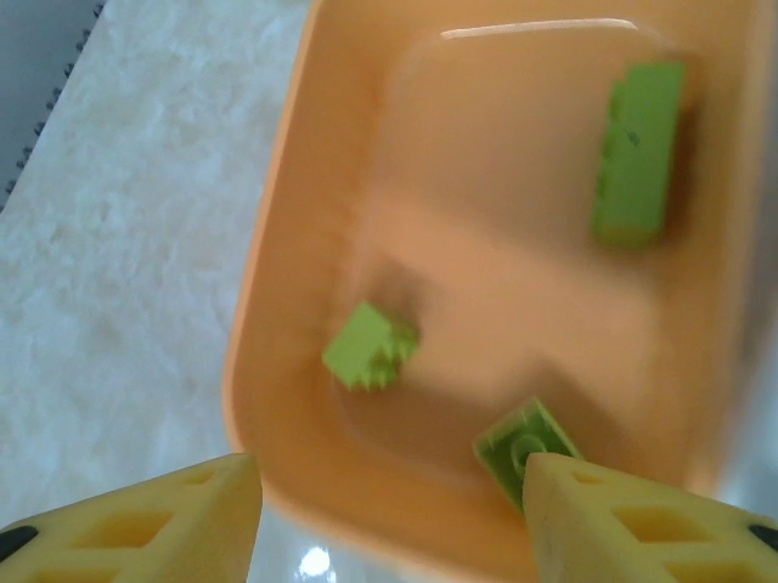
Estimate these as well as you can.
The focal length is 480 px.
<question>Tell me whether the orange tub at (293, 243) is left or right of the end effector.</question>
<answer>Should be left.</answer>
